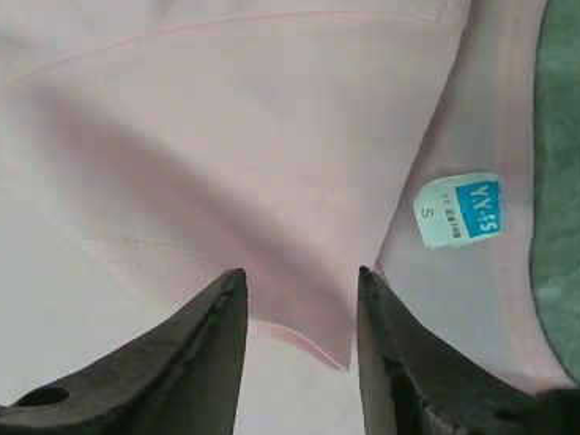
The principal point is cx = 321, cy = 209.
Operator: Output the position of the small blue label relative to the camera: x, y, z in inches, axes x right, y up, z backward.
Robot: (2.1, 0.2, -8.4)
